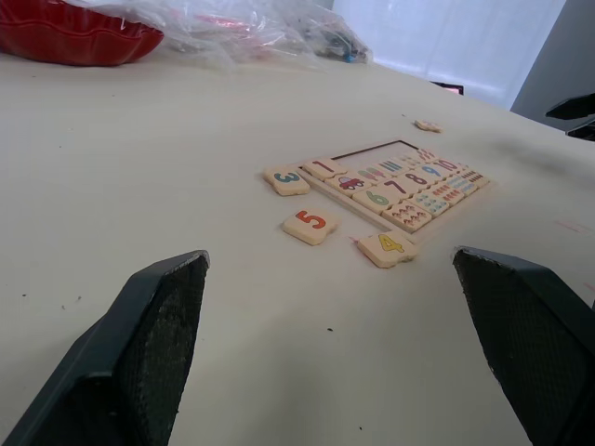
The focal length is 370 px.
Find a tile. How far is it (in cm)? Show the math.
Location: (309, 225)
Endpoints: (293, 214), (328, 233)
Size in pixels = sqrt((328 - 293)**2 + (233 - 214)**2) = 40 px
Real size ~ 2.7 cm
Depth = focal length * real size / size in pixels = 370 * 2.7 / 40 = 25.0 cm
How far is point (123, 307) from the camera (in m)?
0.065
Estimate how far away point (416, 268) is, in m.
0.230
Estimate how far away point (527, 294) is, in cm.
7.1
